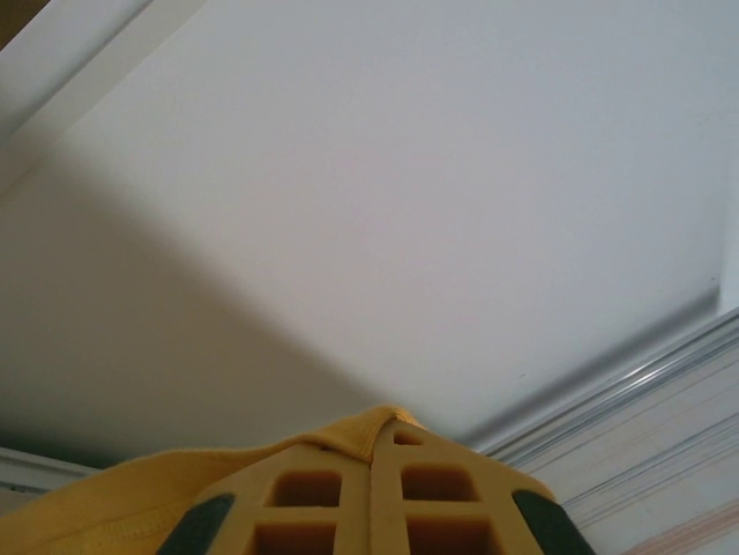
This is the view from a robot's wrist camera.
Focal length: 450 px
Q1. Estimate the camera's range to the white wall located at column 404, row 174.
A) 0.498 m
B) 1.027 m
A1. A) 0.498 m

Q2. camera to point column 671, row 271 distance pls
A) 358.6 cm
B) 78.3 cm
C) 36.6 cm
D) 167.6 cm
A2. B) 78.3 cm

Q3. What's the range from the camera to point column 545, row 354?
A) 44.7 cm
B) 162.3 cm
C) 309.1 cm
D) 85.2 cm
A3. D) 85.2 cm

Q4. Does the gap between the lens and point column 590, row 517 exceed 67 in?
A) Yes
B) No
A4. B) No

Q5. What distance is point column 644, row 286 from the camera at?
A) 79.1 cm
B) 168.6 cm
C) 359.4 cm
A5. A) 79.1 cm

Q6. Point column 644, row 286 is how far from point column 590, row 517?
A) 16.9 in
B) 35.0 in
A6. A) 16.9 in

